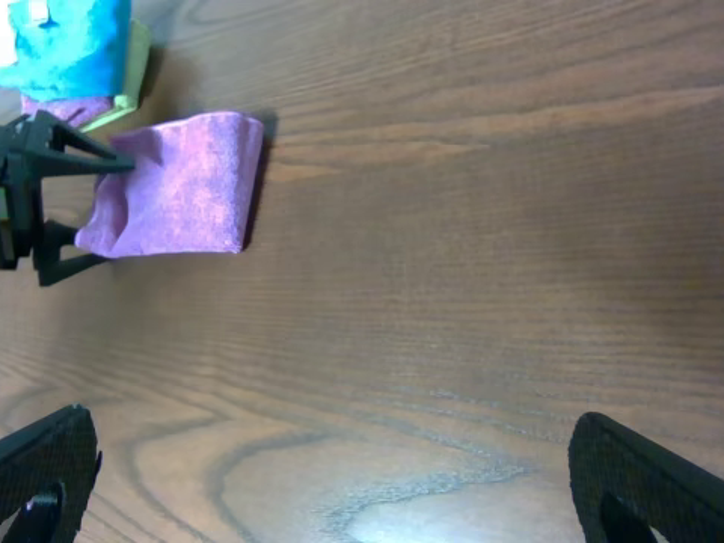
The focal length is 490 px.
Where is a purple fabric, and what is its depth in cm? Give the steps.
Location: (171, 208)
Edge pixels: (167, 125), (172, 253)
Apparent size = √((172 − 167)² + (253 − 125)²) = 128 px
Real size ≈ 10.8 cm
Distance = focal length × real size ÷ apparent size = 490 × 10.8 ÷ 128 = 41.3 cm
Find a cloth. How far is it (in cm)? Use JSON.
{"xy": [70, 30], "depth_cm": 53.3}
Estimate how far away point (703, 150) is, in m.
0.233
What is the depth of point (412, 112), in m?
0.338
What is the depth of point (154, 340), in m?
0.398
